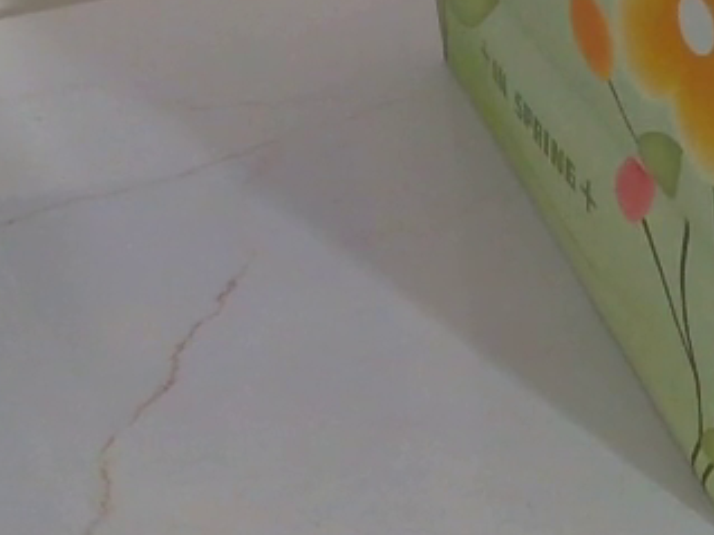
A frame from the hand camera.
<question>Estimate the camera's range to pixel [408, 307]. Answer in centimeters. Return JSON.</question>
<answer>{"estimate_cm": 23}</answer>
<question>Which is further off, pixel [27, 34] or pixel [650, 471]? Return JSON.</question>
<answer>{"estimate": "pixel [27, 34]"}</answer>
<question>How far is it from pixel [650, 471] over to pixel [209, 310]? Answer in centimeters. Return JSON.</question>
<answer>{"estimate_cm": 12}</answer>
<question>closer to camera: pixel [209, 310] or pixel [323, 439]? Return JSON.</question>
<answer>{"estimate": "pixel [323, 439]"}</answer>
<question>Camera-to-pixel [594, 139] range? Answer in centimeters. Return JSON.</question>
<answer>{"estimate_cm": 19}</answer>
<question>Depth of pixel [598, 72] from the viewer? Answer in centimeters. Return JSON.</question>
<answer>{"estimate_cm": 17}</answer>
